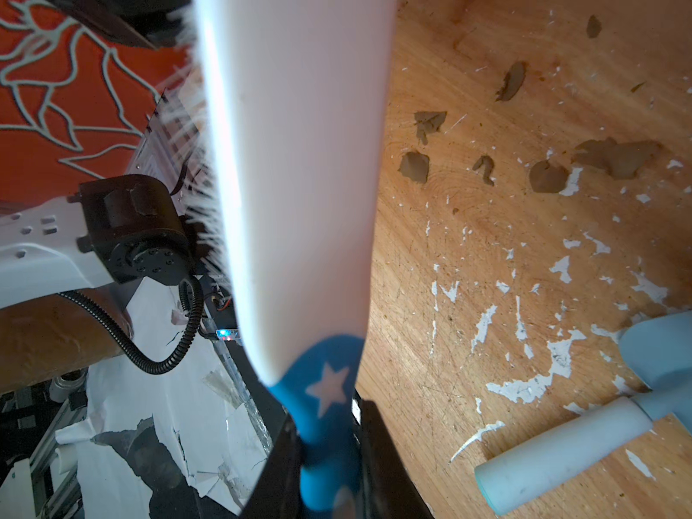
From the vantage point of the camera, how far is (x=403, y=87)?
27.1cm

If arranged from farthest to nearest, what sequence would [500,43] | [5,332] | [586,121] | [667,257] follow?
[5,332] > [500,43] > [586,121] > [667,257]

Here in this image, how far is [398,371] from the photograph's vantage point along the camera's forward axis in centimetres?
25.8

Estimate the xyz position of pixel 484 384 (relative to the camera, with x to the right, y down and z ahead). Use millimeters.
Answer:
(104, 87, 226)

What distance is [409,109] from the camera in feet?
0.876

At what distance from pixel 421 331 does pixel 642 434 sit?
134mm

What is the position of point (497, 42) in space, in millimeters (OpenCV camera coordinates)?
(121, -162, 235)

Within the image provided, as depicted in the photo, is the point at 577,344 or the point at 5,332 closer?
the point at 577,344

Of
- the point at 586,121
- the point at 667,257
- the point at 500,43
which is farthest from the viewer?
the point at 500,43

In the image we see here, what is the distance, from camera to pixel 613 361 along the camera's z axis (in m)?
0.193

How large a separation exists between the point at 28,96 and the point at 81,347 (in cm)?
34.3

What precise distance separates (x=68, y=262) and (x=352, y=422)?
266mm

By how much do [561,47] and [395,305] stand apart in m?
0.218

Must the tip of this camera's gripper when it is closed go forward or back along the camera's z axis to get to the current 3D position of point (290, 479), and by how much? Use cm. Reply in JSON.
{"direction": "back", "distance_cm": 3.8}

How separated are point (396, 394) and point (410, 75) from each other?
268mm

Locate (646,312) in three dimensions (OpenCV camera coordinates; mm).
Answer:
(183, 30, 187)

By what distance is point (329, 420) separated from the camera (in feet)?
0.258

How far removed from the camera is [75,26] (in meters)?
0.362

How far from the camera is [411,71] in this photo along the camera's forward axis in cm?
26.8

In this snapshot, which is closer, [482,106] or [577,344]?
[577,344]

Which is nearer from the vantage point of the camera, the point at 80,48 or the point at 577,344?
the point at 577,344

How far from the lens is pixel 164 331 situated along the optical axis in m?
0.427

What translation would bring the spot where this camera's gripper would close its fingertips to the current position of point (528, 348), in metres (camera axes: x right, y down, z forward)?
(0.133, 0.010, 0.118)

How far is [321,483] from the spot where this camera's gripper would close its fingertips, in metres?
0.029

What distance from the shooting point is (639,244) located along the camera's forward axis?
0.623ft

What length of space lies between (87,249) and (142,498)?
1.333 ft

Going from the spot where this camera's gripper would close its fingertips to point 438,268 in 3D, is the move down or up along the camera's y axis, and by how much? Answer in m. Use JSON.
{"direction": "up", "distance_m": 0.042}
